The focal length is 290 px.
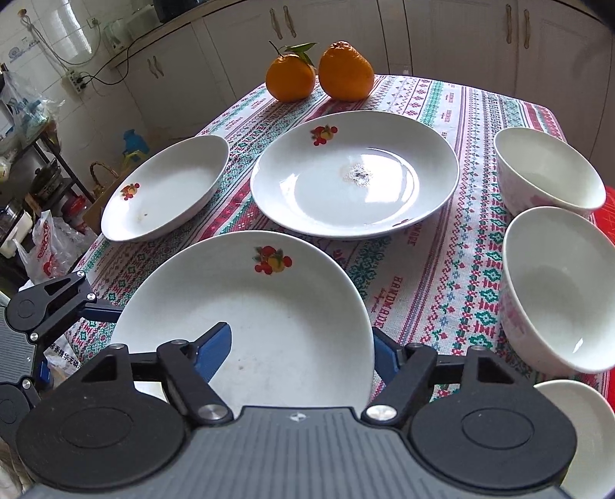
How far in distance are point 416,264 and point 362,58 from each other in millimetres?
307

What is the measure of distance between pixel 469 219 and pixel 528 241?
0.069m

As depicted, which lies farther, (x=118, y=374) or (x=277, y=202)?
(x=277, y=202)

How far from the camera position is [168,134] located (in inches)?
64.68

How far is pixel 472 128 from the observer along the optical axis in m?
0.276

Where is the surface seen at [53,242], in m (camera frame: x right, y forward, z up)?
(-1.017, 0.859, 0.089)

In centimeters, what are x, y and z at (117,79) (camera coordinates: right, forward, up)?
(-115.3, 126.5, 117.9)

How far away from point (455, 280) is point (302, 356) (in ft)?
0.383

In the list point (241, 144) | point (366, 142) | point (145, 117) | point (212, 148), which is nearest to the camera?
point (366, 142)

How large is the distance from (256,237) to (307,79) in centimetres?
33.5

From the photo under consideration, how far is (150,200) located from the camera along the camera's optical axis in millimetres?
330

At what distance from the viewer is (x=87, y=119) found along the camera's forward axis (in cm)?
121.5

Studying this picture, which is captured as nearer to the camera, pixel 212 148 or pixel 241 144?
pixel 212 148

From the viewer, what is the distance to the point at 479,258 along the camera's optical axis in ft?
0.597

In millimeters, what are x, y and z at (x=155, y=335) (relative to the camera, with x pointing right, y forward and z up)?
(-96, 171, -48)

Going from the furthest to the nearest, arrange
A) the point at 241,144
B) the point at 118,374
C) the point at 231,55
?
the point at 231,55 > the point at 241,144 > the point at 118,374

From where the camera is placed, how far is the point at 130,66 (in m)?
1.196

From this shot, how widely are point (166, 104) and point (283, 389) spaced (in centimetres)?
182.1

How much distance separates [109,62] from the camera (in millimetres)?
1151

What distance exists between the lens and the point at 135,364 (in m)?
0.080

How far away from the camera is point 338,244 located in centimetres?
22.0

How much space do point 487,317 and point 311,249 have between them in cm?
12.4
